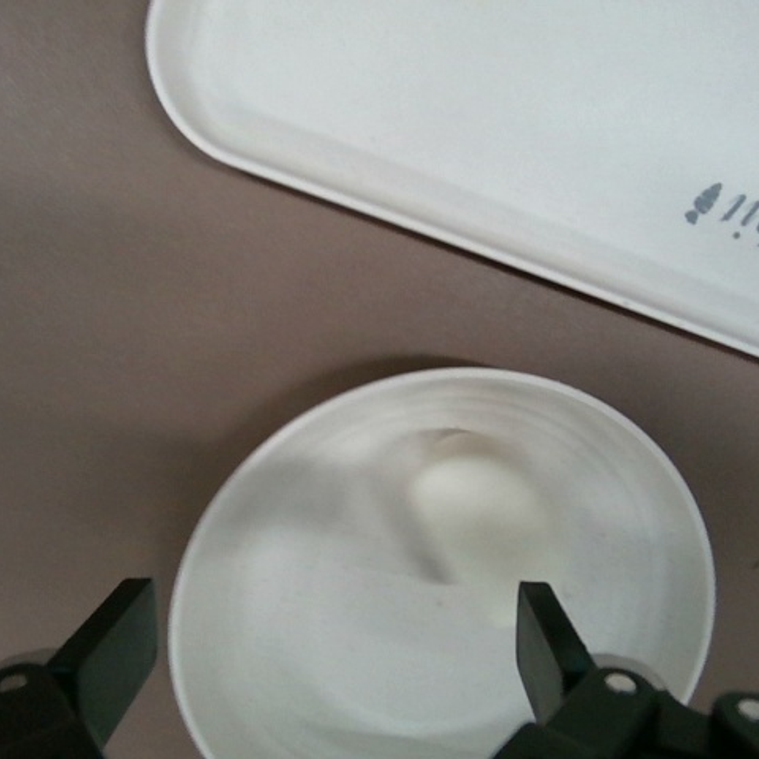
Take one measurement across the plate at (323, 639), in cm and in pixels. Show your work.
True size ≈ 18.1 cm
Edges: (182, 563), (712, 563)
Size in the image = 712 − 182 = 530 px
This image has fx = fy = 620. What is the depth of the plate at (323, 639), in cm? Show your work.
Distance from the camera = focal length × true size / size in the image = 620 × 18.1 / 530 = 21.2 cm
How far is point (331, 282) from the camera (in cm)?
21.2
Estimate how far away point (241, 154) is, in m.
0.19
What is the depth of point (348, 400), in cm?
19.4
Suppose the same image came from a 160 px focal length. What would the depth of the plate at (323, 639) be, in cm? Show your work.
Distance from the camera = focal length × true size / size in the image = 160 × 18.1 / 530 = 5.5 cm
